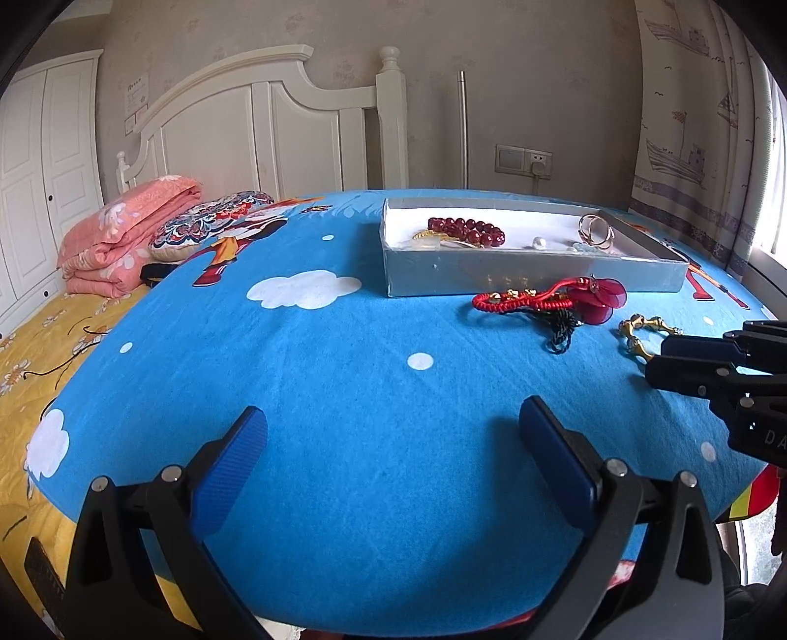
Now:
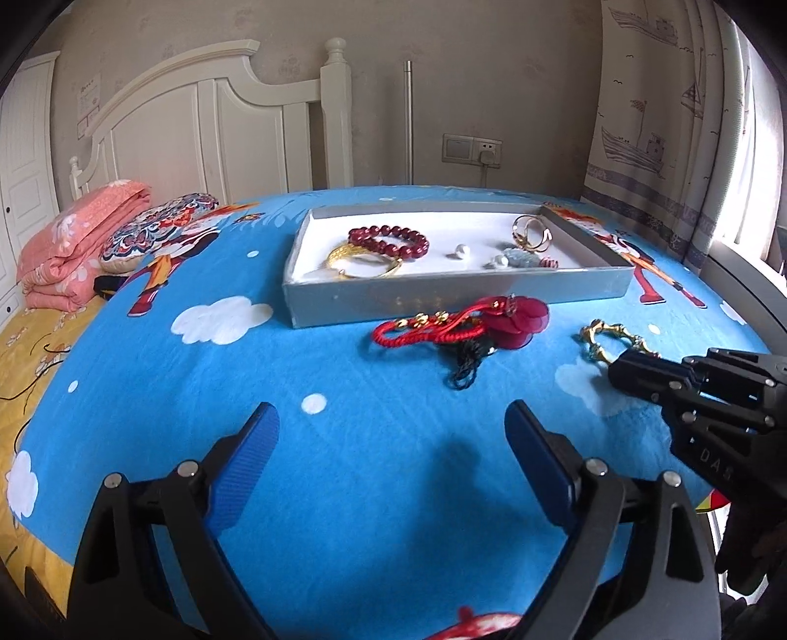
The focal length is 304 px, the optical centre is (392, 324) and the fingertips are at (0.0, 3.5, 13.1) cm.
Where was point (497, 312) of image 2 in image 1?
[583, 287]
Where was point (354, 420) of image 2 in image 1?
[464, 376]
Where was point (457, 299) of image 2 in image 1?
[541, 279]
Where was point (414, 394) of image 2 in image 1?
[517, 355]
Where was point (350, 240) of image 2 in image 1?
[431, 227]
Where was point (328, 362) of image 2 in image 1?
[428, 326]
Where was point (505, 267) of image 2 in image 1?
[582, 254]
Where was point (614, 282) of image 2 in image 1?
[672, 275]
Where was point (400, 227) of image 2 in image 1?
[474, 220]
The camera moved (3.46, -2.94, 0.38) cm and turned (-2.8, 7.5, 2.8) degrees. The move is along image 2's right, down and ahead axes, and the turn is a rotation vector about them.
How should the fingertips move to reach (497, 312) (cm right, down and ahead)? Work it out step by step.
Match in image 1: (583, 287)
Lens distortion: too large to triangulate
Depth by eye ~ 17.4 cm
Right of the camera ~ 6.3 cm
Down from the camera ~ -0.7 cm
Offset = (right, down, depth) - fingertips = (6.3, -0.7, 17.4) - (0.0, 3.5, 13.1) = (6.3, -4.2, 4.3) cm
Between the fingers? no
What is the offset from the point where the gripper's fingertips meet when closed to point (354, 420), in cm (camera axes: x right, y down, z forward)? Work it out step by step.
Match in image 1: (464, 376)
Lens distortion: small
With the camera's turn undone = (464, 376) rotated by (2.8, -7.5, -2.8) degrees = (425, 357)
Parallax in x = 425 - 354 = 71 px
Pixels from centre = 425 - 392 = 33 px
Depth = (focal length * move right - pixels from centre * move ahead) / parallax = (304 * 3.46 - 33 * 0.38) / 71 = (1051.84 - 12.54) / 71 = 1039.3 / 71 = 14.6 cm
Right of the camera ~ -1.9 cm
Down from the camera ~ 4.8 cm
Offset = (right, down, depth) - fingertips = (-1.9, 4.8, 14.6) - (0.0, 3.5, 13.1) = (-1.9, 1.3, 1.5) cm
Between the fingers? maybe
